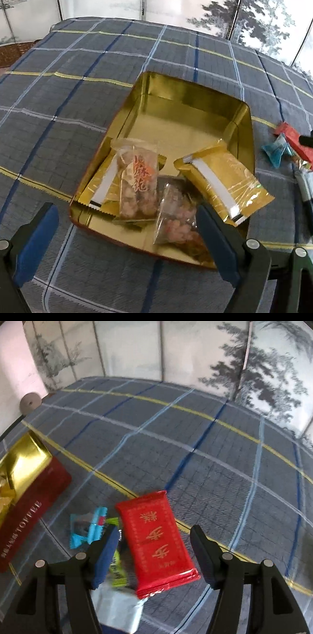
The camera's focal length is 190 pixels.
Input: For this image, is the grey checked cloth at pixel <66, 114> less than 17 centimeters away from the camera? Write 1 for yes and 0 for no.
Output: 0
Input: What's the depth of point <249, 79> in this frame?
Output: 39.7 centimeters
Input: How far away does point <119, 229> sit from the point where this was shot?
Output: 20.2 centimeters
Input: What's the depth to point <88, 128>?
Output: 26.5 centimeters
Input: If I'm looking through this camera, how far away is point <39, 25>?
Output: 87.2 centimeters
